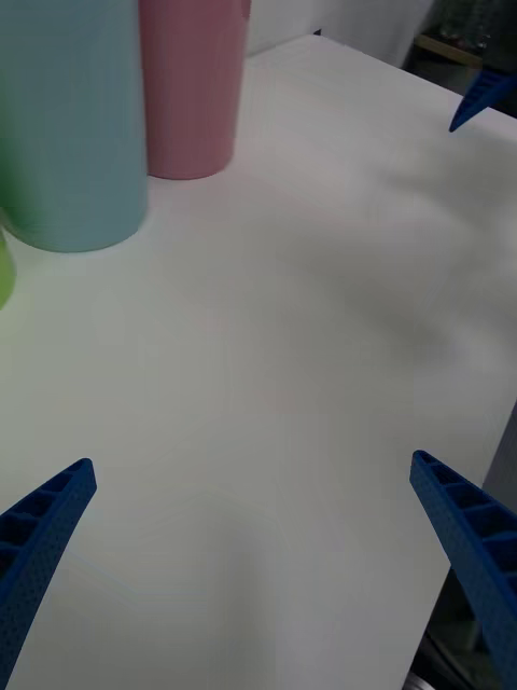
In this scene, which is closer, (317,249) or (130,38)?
(130,38)

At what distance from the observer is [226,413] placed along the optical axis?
33.7cm

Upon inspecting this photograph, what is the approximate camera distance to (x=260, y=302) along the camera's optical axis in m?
0.412

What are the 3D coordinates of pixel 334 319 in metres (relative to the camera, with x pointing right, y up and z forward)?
(0.076, 0.028, 0.412)

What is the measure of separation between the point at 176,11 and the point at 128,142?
0.404 ft

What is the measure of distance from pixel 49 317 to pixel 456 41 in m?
1.534

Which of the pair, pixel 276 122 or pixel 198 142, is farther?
pixel 276 122

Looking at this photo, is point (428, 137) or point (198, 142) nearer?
point (198, 142)

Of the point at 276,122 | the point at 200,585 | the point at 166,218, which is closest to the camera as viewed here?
the point at 200,585

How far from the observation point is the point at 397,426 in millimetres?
350

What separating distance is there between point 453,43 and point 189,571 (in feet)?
5.312

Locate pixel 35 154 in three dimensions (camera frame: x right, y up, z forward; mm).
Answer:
(-174, 152, 330)

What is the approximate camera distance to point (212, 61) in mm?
412

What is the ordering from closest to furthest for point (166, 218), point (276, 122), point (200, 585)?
point (200, 585)
point (166, 218)
point (276, 122)

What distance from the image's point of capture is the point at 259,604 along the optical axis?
0.858 feet

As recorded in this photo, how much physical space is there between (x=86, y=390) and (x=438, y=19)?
1.614 m

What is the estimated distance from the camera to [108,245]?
1.387 feet

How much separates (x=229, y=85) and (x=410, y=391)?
36.8 cm

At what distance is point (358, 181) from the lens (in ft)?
1.829

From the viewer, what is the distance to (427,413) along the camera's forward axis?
0.361 metres

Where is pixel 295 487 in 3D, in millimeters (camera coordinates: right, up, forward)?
(29, -102, 309)

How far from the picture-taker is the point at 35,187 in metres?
0.352

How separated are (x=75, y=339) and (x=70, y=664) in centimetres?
22.8
